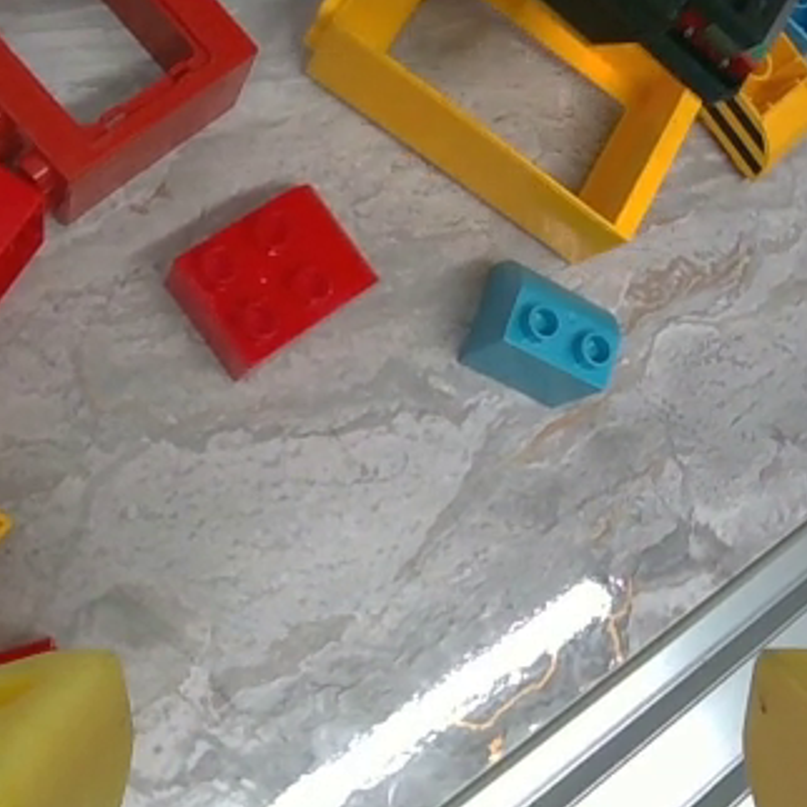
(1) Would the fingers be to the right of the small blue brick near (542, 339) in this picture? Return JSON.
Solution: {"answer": false}
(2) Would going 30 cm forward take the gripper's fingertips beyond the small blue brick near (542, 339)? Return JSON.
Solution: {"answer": true}
